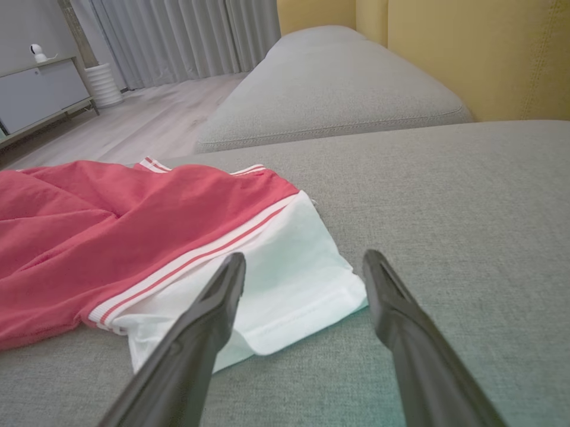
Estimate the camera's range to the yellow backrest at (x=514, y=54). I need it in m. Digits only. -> 0.443
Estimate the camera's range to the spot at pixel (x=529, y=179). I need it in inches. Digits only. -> 8.8
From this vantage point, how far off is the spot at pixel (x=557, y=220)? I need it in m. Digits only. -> 0.181
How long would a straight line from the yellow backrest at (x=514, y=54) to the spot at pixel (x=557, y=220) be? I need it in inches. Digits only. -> 15.9
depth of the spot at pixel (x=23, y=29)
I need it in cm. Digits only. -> 244.2
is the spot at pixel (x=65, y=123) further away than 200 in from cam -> No
